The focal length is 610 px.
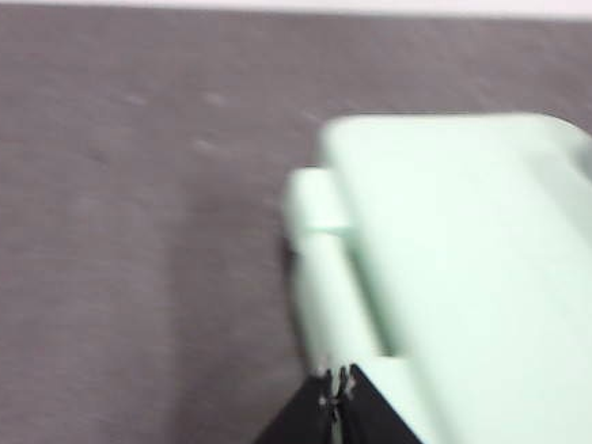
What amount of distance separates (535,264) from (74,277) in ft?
0.824

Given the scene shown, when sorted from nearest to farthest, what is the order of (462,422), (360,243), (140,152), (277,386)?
1. (462,422)
2. (360,243)
3. (277,386)
4. (140,152)

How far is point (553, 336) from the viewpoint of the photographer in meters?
0.234

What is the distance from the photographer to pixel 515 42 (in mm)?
691

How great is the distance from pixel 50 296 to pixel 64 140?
159mm

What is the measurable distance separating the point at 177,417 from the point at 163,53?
39.2 cm

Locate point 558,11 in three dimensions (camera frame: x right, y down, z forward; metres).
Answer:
(0.332, -0.266, 0.769)

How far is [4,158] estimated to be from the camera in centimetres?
44.4

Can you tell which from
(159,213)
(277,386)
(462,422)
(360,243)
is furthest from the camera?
(159,213)

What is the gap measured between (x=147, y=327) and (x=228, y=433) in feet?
0.259

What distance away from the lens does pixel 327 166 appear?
329 mm

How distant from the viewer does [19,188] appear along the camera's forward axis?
16.53 inches

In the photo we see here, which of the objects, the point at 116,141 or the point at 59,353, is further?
the point at 116,141

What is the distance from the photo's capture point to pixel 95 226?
397 mm

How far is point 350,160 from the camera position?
321 millimetres

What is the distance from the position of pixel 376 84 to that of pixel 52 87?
0.283 meters

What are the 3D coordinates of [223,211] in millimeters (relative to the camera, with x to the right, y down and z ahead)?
(-49, -7, 420)

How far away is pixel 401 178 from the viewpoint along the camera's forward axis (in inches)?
12.20

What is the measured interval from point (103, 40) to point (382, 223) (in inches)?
16.58

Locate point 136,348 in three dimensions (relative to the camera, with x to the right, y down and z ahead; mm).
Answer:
(-83, 66, 326)

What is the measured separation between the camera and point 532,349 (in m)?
0.228

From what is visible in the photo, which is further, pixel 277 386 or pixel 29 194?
pixel 29 194

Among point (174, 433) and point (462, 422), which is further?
point (174, 433)
